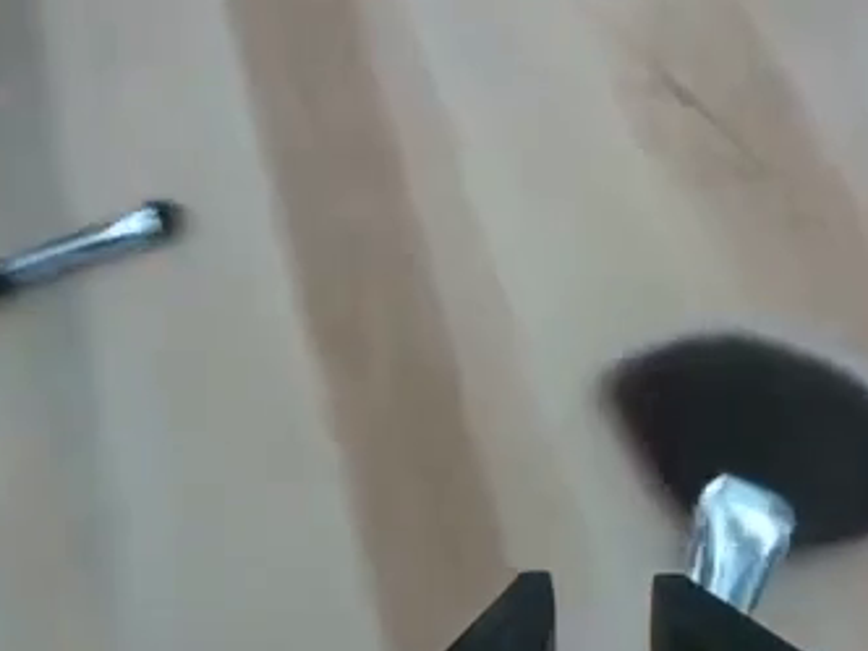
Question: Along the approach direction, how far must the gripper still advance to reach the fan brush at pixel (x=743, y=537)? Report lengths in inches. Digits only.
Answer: 2.1

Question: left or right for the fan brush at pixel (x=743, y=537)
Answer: right

